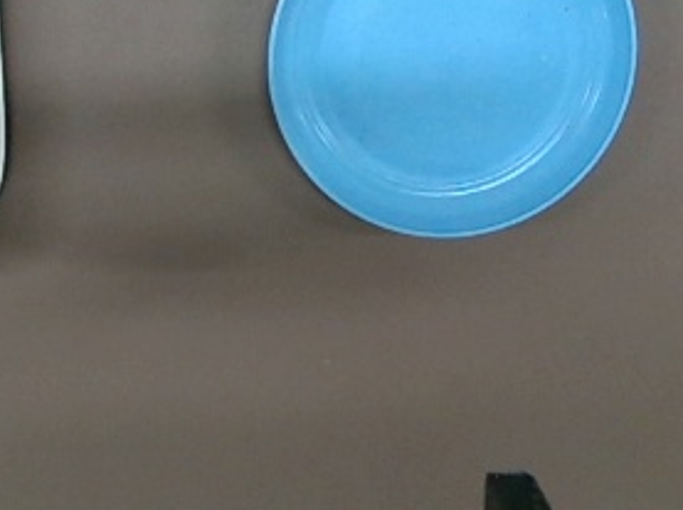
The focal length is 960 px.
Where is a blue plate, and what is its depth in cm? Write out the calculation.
Position in the image: (452, 38)
Opposite edges: (269, 54), (634, 54)
Size in the image = 634 - 269 = 365 px
True size ≈ 19.6 cm
Depth = focal length × true size / size in the image = 960 × 19.6 / 365 = 51.6 cm
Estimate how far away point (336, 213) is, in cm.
55.4
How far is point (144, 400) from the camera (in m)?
0.581
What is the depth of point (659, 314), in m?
0.573
